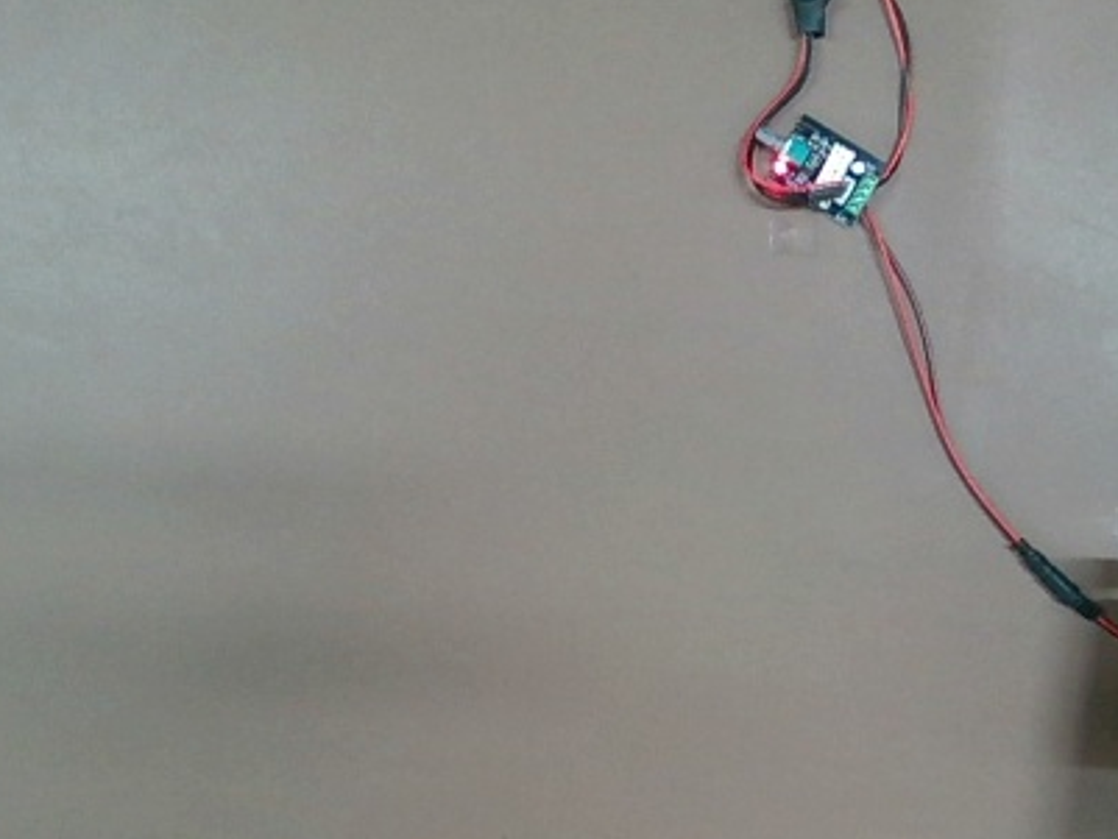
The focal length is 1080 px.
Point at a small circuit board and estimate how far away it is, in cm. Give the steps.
Position in the image: (818, 160)
Edges: (782, 144), (871, 197)
Span in the image = √((871 − 782)² + (197 − 144)²) = 104 px
Actual span ≈ 5.1 cm
Depth = focal length × actual span / span in the image = 1080 × 5.1 / 104 = 53.0 cm
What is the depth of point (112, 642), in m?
0.588
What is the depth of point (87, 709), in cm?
59.5
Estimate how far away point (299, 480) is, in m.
0.571
